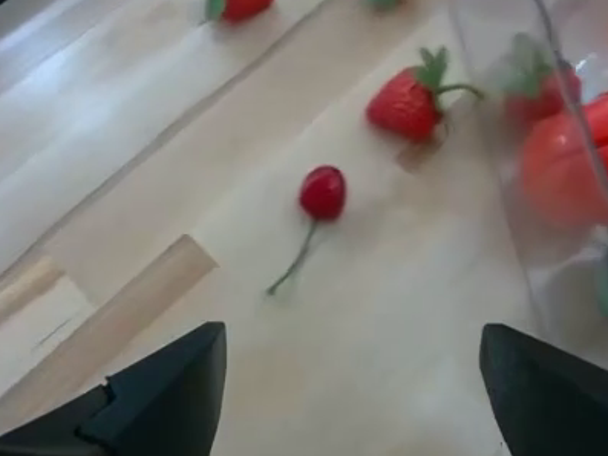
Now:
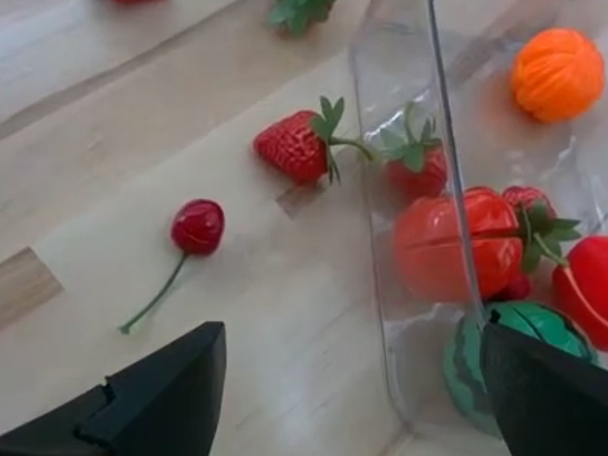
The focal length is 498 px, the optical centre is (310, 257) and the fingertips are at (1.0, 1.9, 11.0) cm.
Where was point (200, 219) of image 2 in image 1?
[322, 184]
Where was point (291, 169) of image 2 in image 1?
[403, 124]
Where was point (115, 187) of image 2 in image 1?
[250, 172]
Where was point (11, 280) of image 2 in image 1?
[176, 262]
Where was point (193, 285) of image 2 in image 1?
[327, 247]
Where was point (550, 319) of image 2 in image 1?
out of view
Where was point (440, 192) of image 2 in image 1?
[561, 111]
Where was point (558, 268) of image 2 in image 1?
out of view
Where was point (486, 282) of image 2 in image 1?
out of view
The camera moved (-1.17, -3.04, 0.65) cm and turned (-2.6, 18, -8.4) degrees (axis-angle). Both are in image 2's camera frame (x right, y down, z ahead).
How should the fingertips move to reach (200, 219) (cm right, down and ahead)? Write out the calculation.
In image 1: (322, 184)
Lens distortion: small
Corrected for the turn = (322, 184) rotated by (2.6, -18, 8.4) degrees = (174, 148)
Parallax in y = 148 - 219 = -71 px
Pixels from centre = 148 - 257 = -109 px
Depth = (focal length · move down - pixels from centre · move ahead) / parallax = (498 · (-3.04) - (-109) · 0.65) / (-71) = (-1513.92 - (-70.85)) / (-71) = -1443.07 / (-71) = 20.3 cm
Right of the camera = (x - centre x) · depth / focal length = (200 - 310) · 20.3 / 498 = -4.5 cm
Down from the camera = (y - centre y) · depth / focal length = (219 - 257) · 20.3 / 498 = -1.5 cm
Offset = (right, down, depth) - fingertips = (-4.5, -1.5, 20.3) - (1.0, 1.9, 11.0) = (-5.5, -3.4, 9.3) cm
Is that point where the fingertips would close? no
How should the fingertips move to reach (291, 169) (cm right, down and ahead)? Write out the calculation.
In image 1: (403, 124)
Lens distortion: small
Corrected for the turn = (403, 124) rotated by (2.6, -18, 8.4) degrees = (266, 105)
Parallax in y = 105 - 169 = -64 px
Pixels from centre = 105 - 257 = -152 px
Depth = (focal length · move down - pixels from centre · move ahead) / parallax = (498 · (-3.04) - (-152) · 0.65) / (-64) = (-1513.92 - (-98.8)) / (-64) = -1415.12 / (-64) = 22.1 cm
Right of the camera = (x - centre x) · depth / focal length = (291 - 310) · 22.1 / 498 = -0.8 cm
Down from the camera = (y - centre y) · depth / focal length = (169 - 257) · 22.1 / 498 = -3.9 cm
Offset = (right, down, depth) - fingertips = (-0.8, -3.9, 22.1) - (1.0, 1.9, 11.0) = (-1.8, -5.8, 11.1) cm
Is that point where the fingertips would close? no
